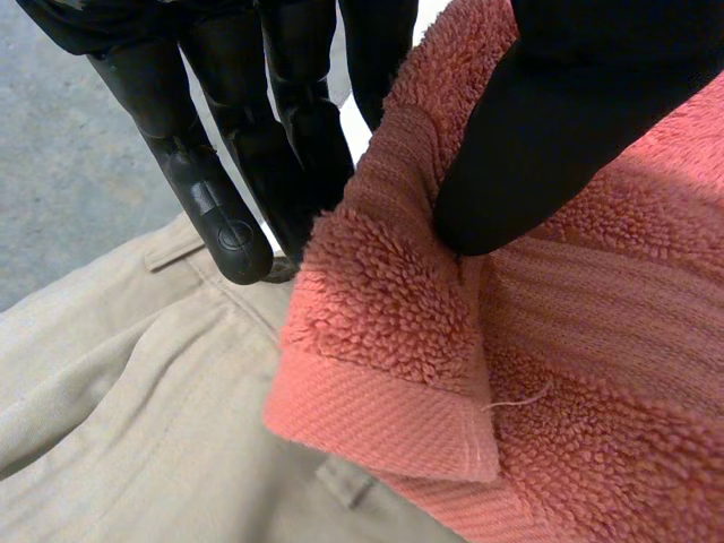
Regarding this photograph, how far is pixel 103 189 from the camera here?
504 mm

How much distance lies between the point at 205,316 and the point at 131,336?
0.04 m

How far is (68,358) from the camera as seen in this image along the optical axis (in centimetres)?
19.1

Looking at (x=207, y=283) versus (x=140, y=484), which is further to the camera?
(x=207, y=283)

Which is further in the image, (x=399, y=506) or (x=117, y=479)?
(x=117, y=479)

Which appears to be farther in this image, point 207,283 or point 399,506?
point 207,283

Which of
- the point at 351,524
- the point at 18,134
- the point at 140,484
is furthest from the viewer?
the point at 18,134

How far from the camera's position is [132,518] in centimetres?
13.2

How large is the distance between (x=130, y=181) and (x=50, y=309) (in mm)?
339

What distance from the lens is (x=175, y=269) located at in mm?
216

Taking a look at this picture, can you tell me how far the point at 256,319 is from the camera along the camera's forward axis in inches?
6.26

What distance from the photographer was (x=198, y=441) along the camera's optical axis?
138 millimetres

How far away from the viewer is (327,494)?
120mm

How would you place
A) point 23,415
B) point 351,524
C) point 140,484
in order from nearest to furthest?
point 351,524, point 140,484, point 23,415

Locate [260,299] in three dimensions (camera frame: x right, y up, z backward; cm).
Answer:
(-3.8, -0.9, -16.6)

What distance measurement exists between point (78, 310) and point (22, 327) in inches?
1.21

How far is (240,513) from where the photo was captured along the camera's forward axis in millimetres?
119

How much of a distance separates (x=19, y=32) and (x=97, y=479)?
0.49 m

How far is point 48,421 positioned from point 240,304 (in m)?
0.09

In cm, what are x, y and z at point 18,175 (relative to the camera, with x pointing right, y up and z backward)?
(-36.8, 10.6, -47.0)

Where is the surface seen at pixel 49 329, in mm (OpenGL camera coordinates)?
(-147, -26, -207)

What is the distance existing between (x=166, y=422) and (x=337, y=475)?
6.5 centimetres

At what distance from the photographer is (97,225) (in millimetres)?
513
